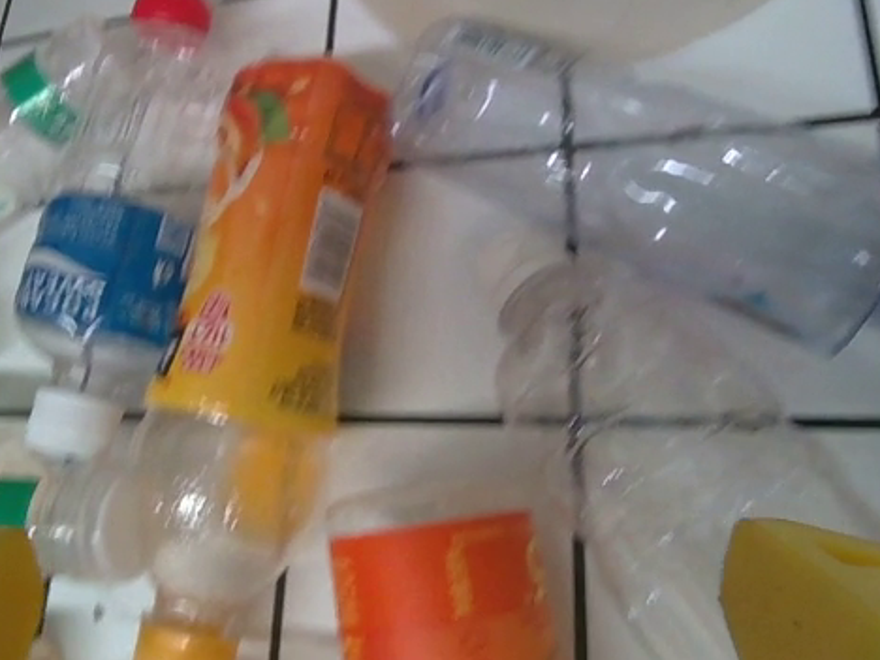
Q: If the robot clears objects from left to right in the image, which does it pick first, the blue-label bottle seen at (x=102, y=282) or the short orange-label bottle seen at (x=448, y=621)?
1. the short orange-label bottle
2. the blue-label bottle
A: 2.
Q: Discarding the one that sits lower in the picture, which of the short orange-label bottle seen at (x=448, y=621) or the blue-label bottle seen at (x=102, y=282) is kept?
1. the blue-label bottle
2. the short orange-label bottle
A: 1.
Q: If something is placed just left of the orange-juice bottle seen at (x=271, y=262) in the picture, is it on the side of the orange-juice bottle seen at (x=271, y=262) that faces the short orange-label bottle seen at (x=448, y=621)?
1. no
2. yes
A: 1.
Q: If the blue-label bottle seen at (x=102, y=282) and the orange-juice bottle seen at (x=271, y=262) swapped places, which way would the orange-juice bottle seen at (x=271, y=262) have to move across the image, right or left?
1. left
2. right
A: 1.
